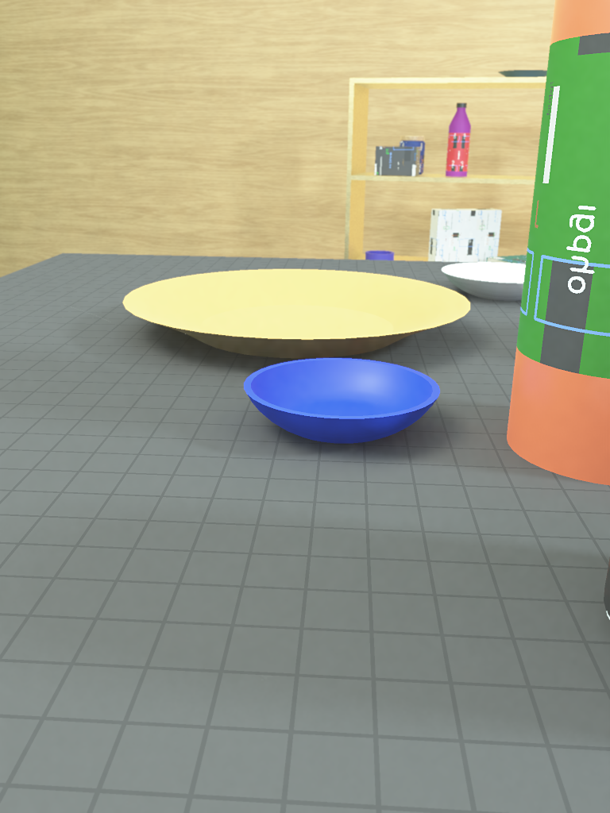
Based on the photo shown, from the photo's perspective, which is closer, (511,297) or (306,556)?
(306,556)

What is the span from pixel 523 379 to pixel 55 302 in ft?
1.284

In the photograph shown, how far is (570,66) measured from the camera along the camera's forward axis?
0.248 m

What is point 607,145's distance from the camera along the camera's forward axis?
9.53 inches

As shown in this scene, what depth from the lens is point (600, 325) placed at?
10.15 inches

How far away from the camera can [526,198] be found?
2.809m

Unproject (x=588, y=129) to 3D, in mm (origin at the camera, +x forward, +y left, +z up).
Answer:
(245, -93, 91)

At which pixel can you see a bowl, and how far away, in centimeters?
(491, 274), 64.6 centimeters

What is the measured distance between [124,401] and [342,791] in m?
0.242

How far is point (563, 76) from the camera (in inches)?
9.92

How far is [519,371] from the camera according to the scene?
0.296 m

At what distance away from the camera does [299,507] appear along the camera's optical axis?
0.253 m

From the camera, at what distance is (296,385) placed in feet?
1.136

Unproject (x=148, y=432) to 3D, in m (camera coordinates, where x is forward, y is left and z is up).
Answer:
(0.317, 0.066, -0.011)

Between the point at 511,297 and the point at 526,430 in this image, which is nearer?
the point at 526,430

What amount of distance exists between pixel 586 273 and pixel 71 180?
331.1 cm

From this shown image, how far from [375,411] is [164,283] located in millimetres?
247
